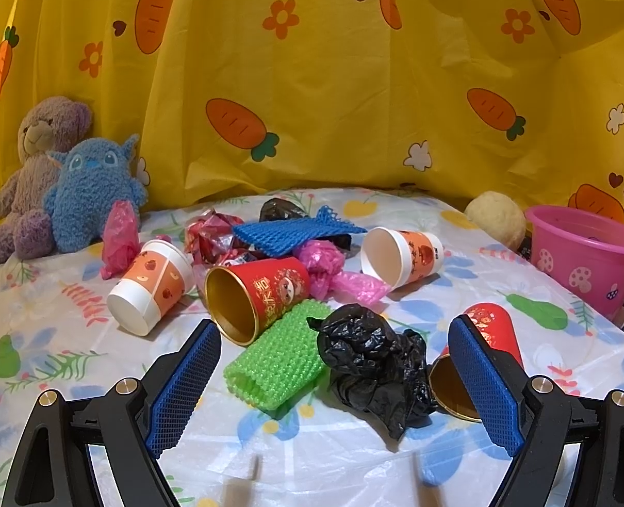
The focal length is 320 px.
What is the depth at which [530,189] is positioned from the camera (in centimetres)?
64.0

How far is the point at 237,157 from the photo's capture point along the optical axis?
603mm

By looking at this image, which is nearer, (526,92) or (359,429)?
(359,429)

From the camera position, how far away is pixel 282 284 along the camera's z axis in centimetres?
27.8

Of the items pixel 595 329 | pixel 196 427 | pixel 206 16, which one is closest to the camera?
pixel 196 427

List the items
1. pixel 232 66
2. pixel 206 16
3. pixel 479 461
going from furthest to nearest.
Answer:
pixel 232 66
pixel 206 16
pixel 479 461

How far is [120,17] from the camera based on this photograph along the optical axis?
372 mm

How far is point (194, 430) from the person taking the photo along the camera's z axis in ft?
0.607

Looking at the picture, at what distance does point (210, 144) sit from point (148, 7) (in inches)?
12.52

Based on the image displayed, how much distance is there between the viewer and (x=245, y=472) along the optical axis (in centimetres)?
16.0

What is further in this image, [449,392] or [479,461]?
[449,392]

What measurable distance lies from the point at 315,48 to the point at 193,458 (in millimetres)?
585

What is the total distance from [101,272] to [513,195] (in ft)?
2.864

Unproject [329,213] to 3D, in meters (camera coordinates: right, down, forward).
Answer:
(0.025, -0.057, 0.446)

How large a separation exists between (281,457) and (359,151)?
0.516 m

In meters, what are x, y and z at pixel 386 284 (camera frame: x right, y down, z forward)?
(0.075, 0.032, 0.313)

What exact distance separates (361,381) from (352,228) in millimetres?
250

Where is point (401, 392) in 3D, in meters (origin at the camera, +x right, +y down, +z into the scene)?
(0.052, 0.083, 0.169)

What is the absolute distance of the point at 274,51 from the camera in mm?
503

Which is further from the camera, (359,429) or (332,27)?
(332,27)

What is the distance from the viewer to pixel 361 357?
0.183 meters

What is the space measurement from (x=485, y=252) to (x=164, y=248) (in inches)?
17.00

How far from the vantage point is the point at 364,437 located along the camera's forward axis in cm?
18.6
